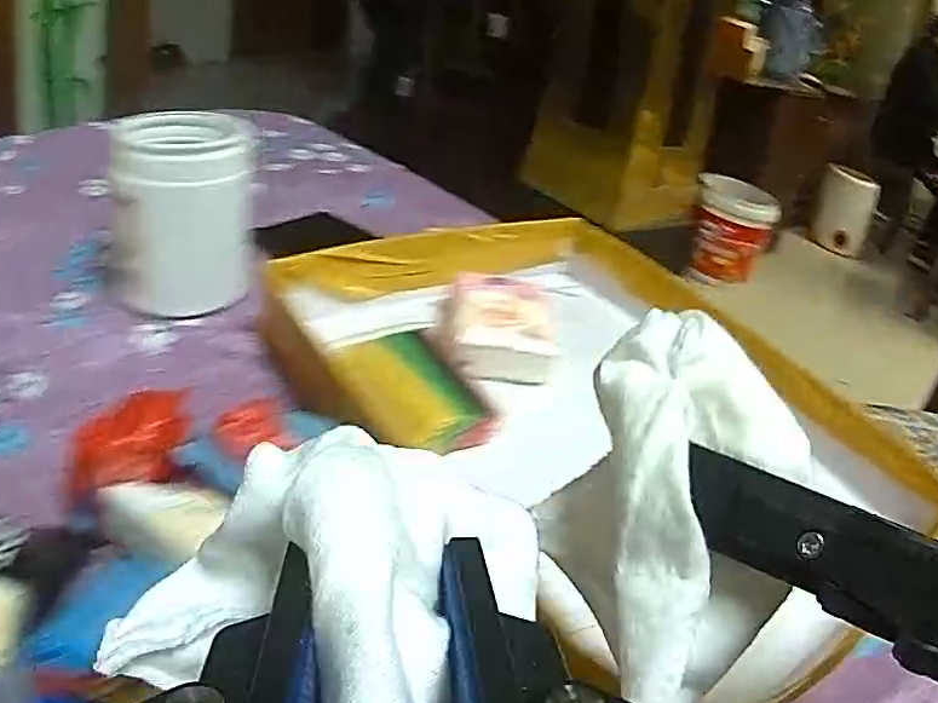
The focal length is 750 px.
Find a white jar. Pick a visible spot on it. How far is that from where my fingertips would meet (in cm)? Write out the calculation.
Where the fingertips would meet: at (377, 561), depth ≈ 13.1 cm
White jar: at (178, 172), depth ≈ 38.6 cm
Ahead = object depth - fingertip depth = 38.6 - 13.1 = 25.5 cm
Right of the fingertips ≈ -10.8 cm
Down from the fingertips ≈ -14.1 cm
Straight-line distance = sqrt(ahead^2 + right^2 + down^2) = sqrt(25.5^2 + (-10.8)^2 + (-14.1)^2) = 31.1 cm
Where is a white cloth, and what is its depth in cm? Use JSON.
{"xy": [373, 516], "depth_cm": 11.0}
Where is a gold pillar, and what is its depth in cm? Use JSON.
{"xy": [636, 68], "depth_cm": 202.7}
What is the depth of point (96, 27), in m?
1.305
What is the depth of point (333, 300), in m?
0.426
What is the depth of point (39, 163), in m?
0.640
